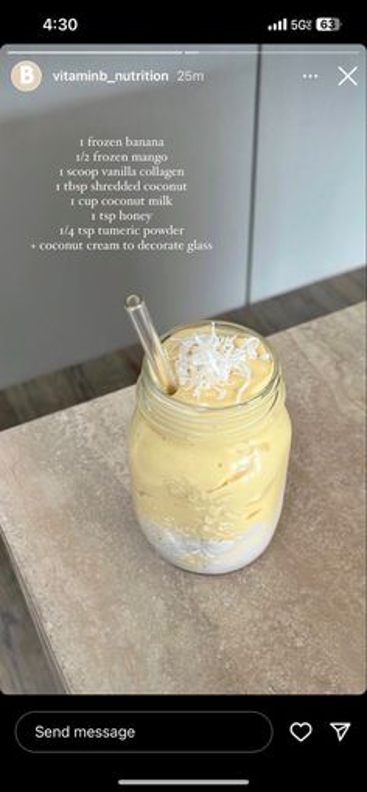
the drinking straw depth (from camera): 22.1 inches
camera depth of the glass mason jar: 22.5 inches
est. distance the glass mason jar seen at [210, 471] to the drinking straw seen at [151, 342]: 2.9 inches
